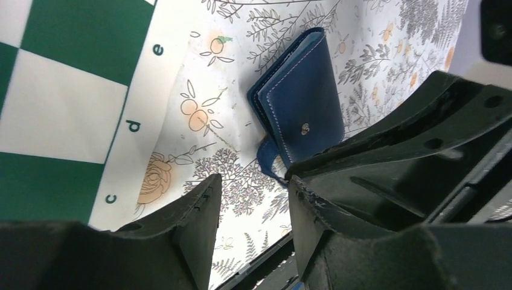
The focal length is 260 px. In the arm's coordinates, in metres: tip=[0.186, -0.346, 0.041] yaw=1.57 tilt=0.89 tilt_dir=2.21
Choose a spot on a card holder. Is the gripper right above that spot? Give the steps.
Card holder: at (292, 96)
Where the gripper would land: (221, 164)
Offset right in the picture ≈ 0.045 m
Offset up in the picture ≈ 0.041 m
Picture right, in the arm's axes = (cos(yaw), sin(yaw)) = (cos(1.57), sin(1.57)) = (0.001, 1.000)
Picture up, in the arm's axes = (-sin(yaw), cos(yaw)) = (-1.000, 0.001)
Move = offset right * picture right + offset up * picture up = 0.045 * (0.001, 1.000) + 0.041 * (-1.000, 0.001) = (-0.041, 0.045) m
New position = tip + move = (0.186, -0.346) + (-0.041, 0.045) = (0.145, -0.301) m
Length of the move = sqrt((-0.041)^2 + 0.045^2) = 0.061 m
Lined up (within 0.02 m)? 0.061 >= 0.02, so no
